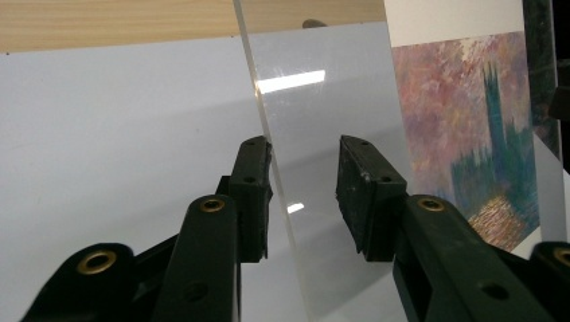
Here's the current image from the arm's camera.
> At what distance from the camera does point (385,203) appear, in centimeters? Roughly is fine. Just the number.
8
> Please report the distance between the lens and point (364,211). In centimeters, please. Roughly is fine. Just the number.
9
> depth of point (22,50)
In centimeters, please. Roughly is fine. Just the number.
25
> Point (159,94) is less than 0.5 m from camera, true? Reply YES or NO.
YES.
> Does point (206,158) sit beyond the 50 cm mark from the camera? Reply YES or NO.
NO.
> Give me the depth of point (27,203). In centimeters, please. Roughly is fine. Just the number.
19
